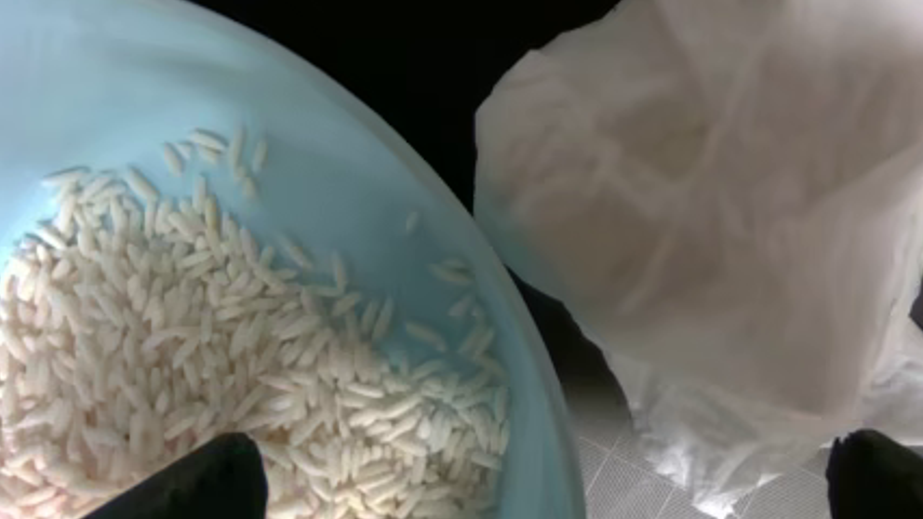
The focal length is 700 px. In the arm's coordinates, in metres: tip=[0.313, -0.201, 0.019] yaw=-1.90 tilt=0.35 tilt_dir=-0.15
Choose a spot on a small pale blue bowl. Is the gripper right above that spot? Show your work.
Small pale blue bowl: pixel (14, 113)
Going straight down, the gripper lands at: (550, 426)
Gap right in the picture ≈ -0.074 m
Gap up in the picture ≈ 0.048 m
Picture right, in the arm's axes = (cos(yaw), sin(yaw)) = (cos(-1.90), sin(-1.90)) = (-0.323, -0.946)
Picture up, in the arm's axes = (-sin(yaw), cos(yaw)) = (0.946, -0.323)
Move = gap right × picture right + gap up × picture up = -0.074 × (-0.323, -0.946) + 0.048 × (0.946, -0.323) = (0.069, 0.054) m
Target = tip + move = (0.313, -0.201) + (0.069, 0.054) = (0.382, -0.147) m
Length of the move = √(0.069² + 0.054²) = 0.088 m
Lined up (within 0.02 m)? 0.088 ≥ 0.02, so no
